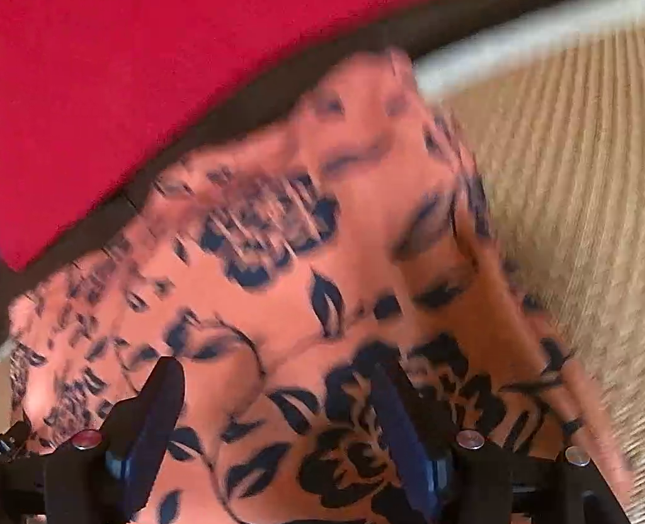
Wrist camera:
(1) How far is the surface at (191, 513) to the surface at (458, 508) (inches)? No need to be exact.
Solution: 5 inches
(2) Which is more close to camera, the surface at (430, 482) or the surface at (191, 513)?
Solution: the surface at (430, 482)
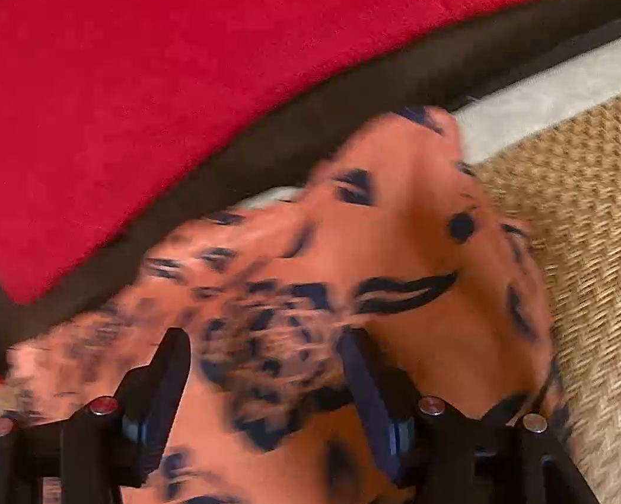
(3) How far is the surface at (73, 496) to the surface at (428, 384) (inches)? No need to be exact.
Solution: 4 inches
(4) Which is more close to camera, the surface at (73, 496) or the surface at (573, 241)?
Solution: the surface at (73, 496)
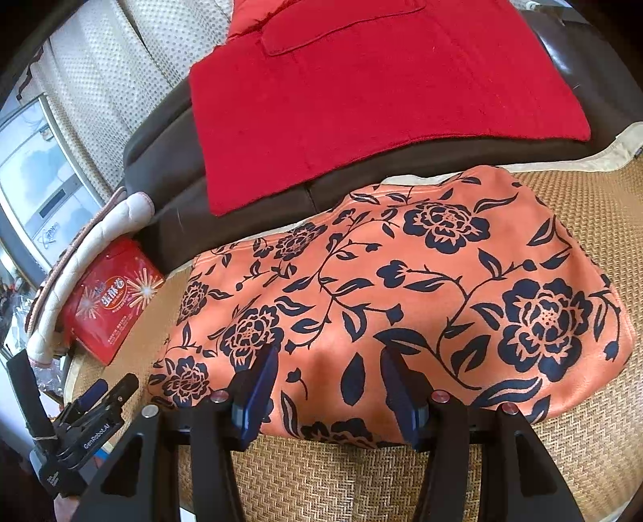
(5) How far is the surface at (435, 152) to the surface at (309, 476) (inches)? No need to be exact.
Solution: 18 inches
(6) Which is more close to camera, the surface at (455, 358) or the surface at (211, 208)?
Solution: the surface at (455, 358)
